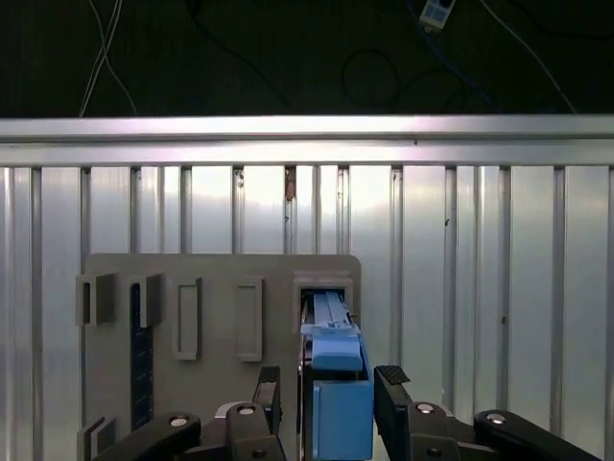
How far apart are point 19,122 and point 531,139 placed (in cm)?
39.2

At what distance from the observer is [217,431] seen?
4.24 inches

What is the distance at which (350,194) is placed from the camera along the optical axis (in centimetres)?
28.6

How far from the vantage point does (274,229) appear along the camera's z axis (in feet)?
0.944

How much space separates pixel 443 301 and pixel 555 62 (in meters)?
1.151

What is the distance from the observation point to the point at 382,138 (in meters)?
0.286

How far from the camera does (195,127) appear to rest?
0.290 meters

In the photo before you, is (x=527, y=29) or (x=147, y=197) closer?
(x=147, y=197)

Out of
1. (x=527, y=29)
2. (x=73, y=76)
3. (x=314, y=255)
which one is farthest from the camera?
(x=73, y=76)

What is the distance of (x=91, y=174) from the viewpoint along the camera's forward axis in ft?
0.964

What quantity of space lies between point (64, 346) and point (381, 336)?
246 mm

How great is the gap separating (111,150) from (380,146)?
207 millimetres

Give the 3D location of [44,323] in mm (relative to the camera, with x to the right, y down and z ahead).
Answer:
(-204, 69, 296)

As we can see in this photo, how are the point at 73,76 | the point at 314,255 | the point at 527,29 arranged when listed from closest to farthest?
the point at 314,255, the point at 527,29, the point at 73,76

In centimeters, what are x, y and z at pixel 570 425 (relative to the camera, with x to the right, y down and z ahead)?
(19.7, 14.2, 27.9)

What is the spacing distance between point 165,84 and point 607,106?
1.294 metres

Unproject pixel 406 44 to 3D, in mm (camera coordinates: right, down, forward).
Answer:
(296, -552, 1100)

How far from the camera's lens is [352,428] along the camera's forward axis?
0.414ft

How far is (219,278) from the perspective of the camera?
0.282 m

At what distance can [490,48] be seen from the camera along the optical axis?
1091mm

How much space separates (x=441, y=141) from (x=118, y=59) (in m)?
1.188

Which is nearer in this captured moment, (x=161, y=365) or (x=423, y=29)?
(x=161, y=365)

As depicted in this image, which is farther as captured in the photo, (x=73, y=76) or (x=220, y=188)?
(x=73, y=76)
